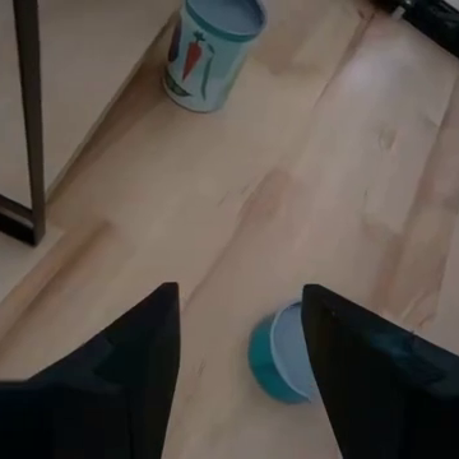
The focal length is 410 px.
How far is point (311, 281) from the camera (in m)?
0.33
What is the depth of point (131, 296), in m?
0.27
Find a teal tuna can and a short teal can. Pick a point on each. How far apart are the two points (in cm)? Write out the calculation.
Teal tuna can: pixel (278, 352), depth ≈ 26.3 cm
Short teal can: pixel (219, 26), depth ≈ 30.4 cm
Offset in the image plane ≈ 23.2 cm
Depth offset = 30.4 - 26.3 = 4.1 cm
Distance = √(offset in the image plane² + depth offset²) = √(23.2² + 4.1²) = 23.6 cm
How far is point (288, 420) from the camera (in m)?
0.27
